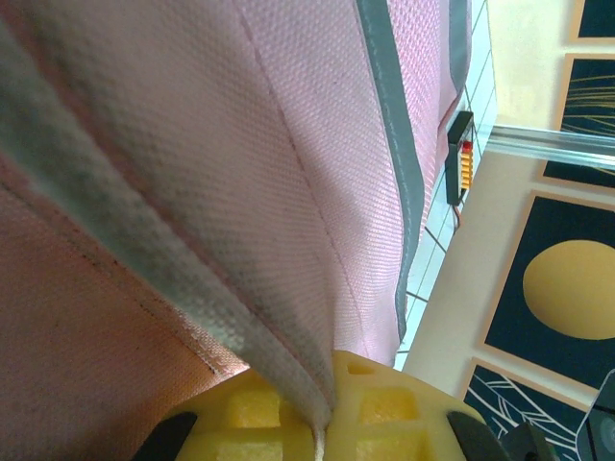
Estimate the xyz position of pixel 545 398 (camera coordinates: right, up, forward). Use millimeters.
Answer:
(420, -290, 660)

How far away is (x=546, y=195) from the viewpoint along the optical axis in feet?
2.427

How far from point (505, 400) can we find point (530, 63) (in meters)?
0.575

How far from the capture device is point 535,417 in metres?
0.659

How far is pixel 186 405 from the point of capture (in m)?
0.066

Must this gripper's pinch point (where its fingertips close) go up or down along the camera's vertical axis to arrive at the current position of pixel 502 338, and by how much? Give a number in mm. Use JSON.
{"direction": "down", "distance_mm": 165}

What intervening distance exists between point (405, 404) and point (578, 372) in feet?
2.509

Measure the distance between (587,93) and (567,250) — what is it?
0.277 meters

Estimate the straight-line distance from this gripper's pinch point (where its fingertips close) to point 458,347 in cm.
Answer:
73.3

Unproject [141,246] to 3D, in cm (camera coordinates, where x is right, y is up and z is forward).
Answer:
(-2.2, -0.2, 5.0)

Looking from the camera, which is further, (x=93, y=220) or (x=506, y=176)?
(x=506, y=176)

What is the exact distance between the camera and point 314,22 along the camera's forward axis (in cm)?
8.3

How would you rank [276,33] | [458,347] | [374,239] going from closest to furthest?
[276,33]
[374,239]
[458,347]

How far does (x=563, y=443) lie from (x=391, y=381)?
770mm

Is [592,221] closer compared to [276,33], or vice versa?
[276,33]

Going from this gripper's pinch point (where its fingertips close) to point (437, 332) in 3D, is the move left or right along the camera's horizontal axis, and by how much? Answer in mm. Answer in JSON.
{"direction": "right", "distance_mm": 263}

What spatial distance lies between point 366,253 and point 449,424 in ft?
0.216

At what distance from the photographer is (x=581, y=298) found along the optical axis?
0.674 metres

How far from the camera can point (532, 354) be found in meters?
0.684

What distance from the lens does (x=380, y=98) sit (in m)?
0.106

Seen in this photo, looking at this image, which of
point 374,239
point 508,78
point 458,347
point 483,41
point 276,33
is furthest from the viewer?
point 458,347

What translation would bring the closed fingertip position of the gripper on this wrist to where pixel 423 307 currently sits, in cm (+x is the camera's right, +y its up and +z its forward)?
(21.7, -10.6, 61.2)

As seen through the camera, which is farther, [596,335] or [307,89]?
[596,335]

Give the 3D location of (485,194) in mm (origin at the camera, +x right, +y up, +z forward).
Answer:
(375, 80, 788)

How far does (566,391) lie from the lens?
65.0 cm

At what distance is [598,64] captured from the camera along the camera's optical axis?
0.538m

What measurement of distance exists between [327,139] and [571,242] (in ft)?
2.558
